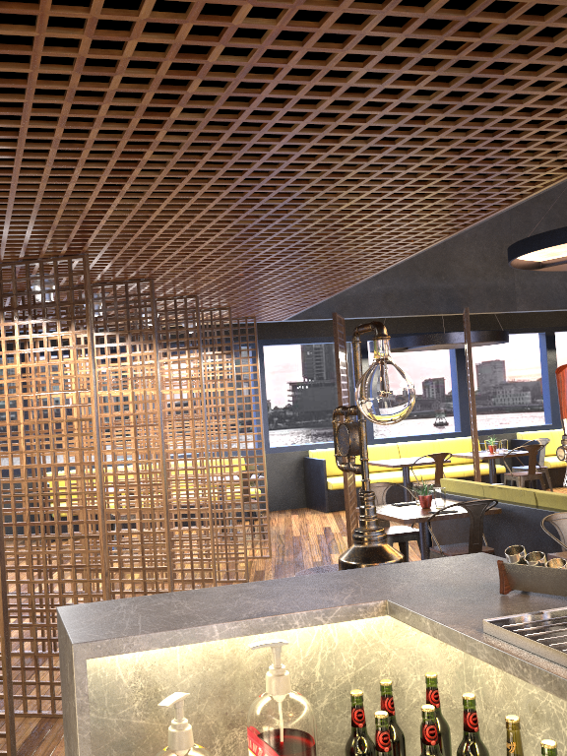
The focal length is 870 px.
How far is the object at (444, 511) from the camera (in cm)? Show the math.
Opposite edges: (429, 512), (458, 509)
Actual size ~ 23.8 cm
Size in pixels = sqrt((458 - 429)**2 + (512 - 509)**2) = 29 px
Distance = focal length * actual size / size in pixels = 870 * 23.8 / 29 = 714.0 cm
